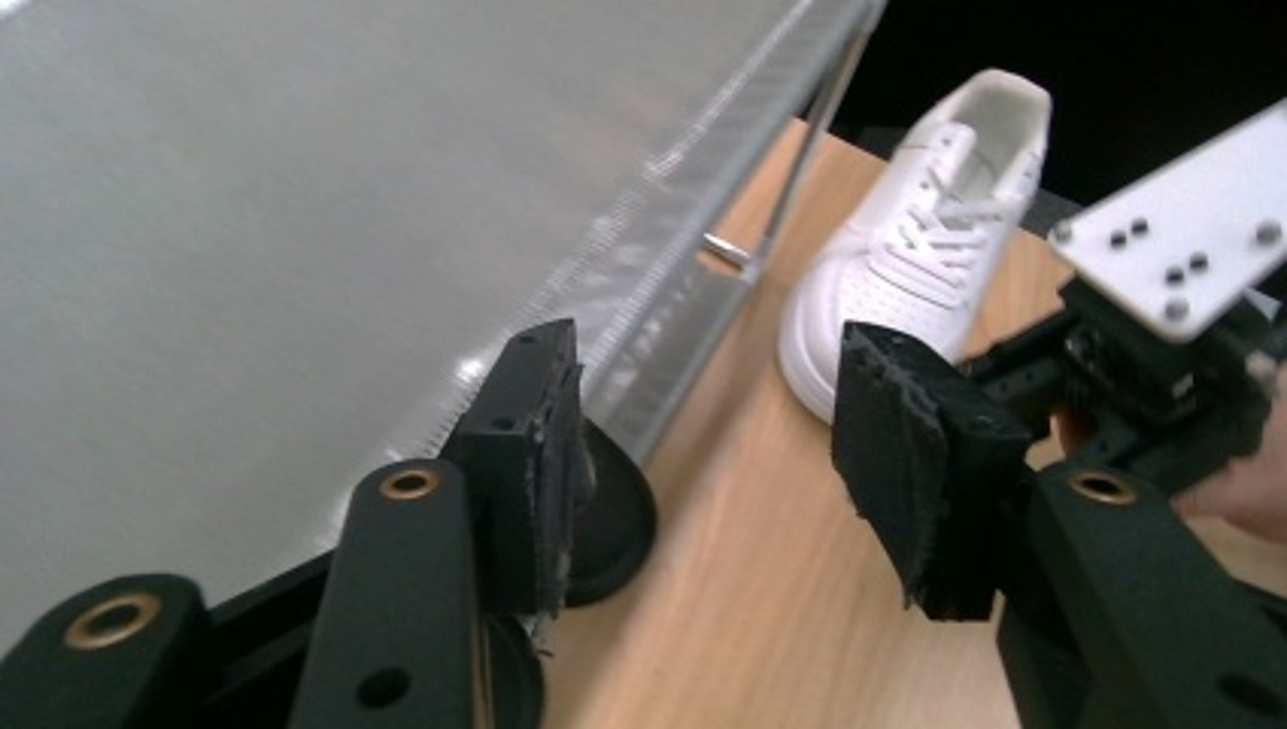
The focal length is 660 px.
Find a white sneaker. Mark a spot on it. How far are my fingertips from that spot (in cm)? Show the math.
Where the fingertips would meet: at (702, 376), depth: about 11.2 cm
White sneaker: at (906, 265), depth: about 37.5 cm
Ahead = object depth - fingertip depth = 37.5 - 11.2 = 26.3 cm
Right of the fingertips: about 14.0 cm
Down from the fingertips: about -5.8 cm
Distance = sqrt(ahead^2 + right^2 + down^2) = sqrt(26.3^2 + 14.0^2 + (-5.8)^2) = 30.4 cm
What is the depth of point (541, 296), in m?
0.186
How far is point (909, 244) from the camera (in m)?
0.382
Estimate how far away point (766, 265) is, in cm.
45.4
